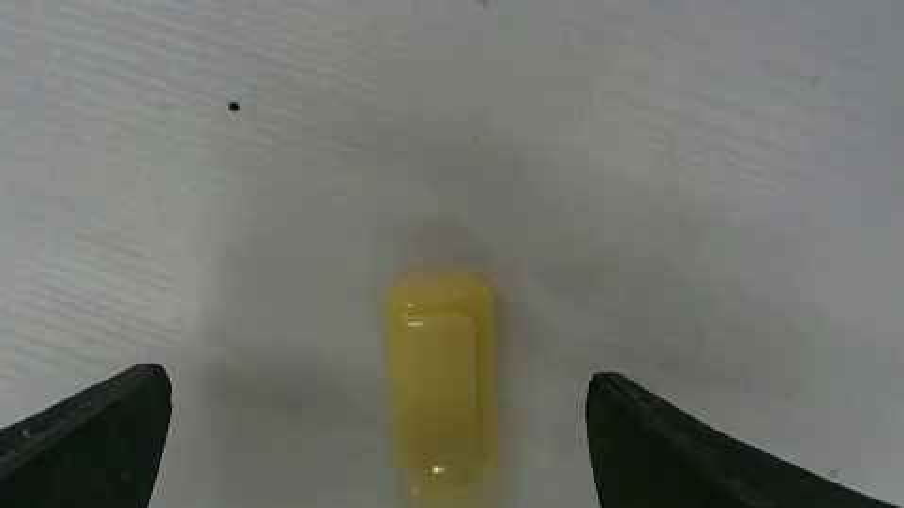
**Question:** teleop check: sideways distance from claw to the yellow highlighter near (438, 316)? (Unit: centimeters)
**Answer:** Right: 1.3 cm.

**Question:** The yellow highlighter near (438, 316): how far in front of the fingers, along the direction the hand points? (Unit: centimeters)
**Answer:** 1.1 cm.

